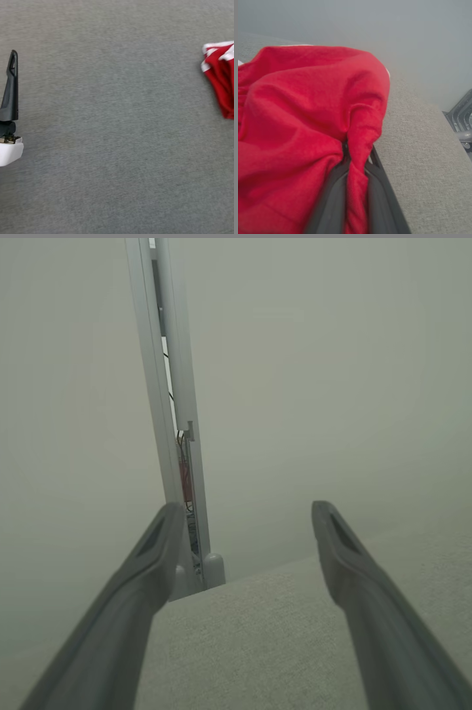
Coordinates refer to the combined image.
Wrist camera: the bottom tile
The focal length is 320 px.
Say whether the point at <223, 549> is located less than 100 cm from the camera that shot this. yep
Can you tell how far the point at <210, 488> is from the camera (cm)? I'd say 59.8 cm.
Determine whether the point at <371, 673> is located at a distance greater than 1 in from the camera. yep
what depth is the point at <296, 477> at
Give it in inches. The camera is 25.6 in from the point at <296, 477>.
